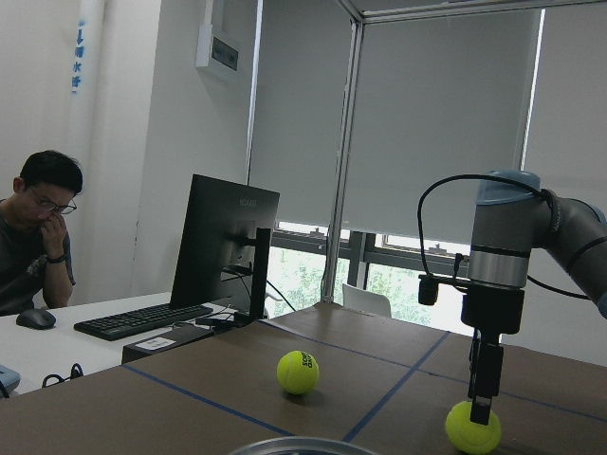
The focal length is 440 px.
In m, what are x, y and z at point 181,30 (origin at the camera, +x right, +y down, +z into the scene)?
(-0.665, -1.084, 2.398)

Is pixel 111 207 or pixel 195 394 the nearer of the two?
pixel 195 394

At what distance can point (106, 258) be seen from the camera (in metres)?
2.360

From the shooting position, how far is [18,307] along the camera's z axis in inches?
62.16

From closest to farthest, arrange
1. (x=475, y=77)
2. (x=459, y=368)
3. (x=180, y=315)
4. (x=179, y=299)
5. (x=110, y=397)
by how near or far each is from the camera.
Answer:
(x=110, y=397) → (x=459, y=368) → (x=179, y=299) → (x=180, y=315) → (x=475, y=77)

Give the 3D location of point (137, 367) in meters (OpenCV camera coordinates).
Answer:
(-0.278, 0.230, 0.735)

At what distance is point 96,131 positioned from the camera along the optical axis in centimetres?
240.1

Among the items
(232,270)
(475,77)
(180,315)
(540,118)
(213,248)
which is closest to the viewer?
(213,248)

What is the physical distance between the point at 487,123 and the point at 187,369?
2.207 m

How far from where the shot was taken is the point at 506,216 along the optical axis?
548 mm

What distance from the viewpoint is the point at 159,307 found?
4.720 ft

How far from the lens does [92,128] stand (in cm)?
240.2

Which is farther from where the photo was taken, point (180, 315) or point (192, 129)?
point (192, 129)

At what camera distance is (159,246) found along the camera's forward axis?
241.4cm

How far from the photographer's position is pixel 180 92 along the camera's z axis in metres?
2.438

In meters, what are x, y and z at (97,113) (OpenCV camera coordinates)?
(-1.127, -0.635, 2.403)

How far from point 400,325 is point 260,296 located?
40.4 cm

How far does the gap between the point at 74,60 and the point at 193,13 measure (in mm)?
694

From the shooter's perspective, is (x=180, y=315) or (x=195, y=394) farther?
(x=180, y=315)

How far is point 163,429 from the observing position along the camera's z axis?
21.89 inches

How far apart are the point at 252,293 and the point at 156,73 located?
5.131 ft

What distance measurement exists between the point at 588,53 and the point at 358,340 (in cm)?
202.6

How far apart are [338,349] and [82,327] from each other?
69.7 centimetres
